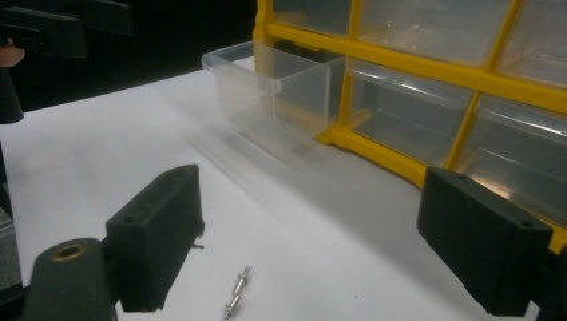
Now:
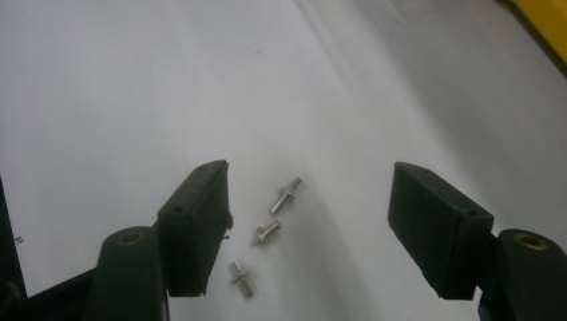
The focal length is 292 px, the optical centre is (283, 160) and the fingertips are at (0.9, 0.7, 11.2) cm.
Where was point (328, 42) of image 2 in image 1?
[254, 190]
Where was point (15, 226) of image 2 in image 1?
out of view
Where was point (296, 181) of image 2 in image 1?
[247, 268]
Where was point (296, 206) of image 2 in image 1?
[250, 287]
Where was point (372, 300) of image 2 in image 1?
out of view
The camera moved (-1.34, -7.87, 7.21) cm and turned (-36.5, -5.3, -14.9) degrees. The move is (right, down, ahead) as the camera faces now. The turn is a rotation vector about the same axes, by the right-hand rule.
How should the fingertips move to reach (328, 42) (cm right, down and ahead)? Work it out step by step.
Match in image 1: (254, 190)
Lens distortion: small
With the camera's turn undone = (254, 190) rotated by (36.5, 5.3, 14.9) degrees = (299, -17)
Disparity in y = -17 - 42 = -59 px
Pixels from centre = -17 - 160 = -177 px
Depth = (focal length · move down - pixels from centre · move ahead) / disparity = (292 · (-7.87) - (-177) · 7.21) / (-59) = (-2298.04 - (-1276.17)) / (-59) = -1021.87 / (-59) = 17.3 cm
Right of the camera = (x - centre x) · depth / focal length = (328 - 283) · 17.3 / 292 = 2.7 cm
Down from the camera = (y - centre y) · depth / focal length = (42 - 160) · 17.3 / 292 = -7.0 cm
Offset = (right, down, depth) - fingertips = (2.7, -7.0, 17.3) - (0.9, 0.7, 11.2) = (1.8, -7.7, 6.1) cm
Would the fingertips close on that exact spot? no
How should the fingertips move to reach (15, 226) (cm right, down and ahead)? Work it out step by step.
Match in image 1: out of view, so can't triangulate
Depth ≈ 13.3 cm
Right of the camera = (x - centre x) · depth / focal length = (15 - 283) · 13.3 / 292 = -12.2 cm
Down from the camera = (y - centre y) · depth / focal length = (226 - 160) · 13.3 / 292 = 3.0 cm
Offset = (right, down, depth) - fingertips = (-12.2, 3.0, 13.3) - (0.9, 0.7, 11.2) = (-13.1, 2.3, 2.1) cm
Would the fingertips close on that exact spot? no
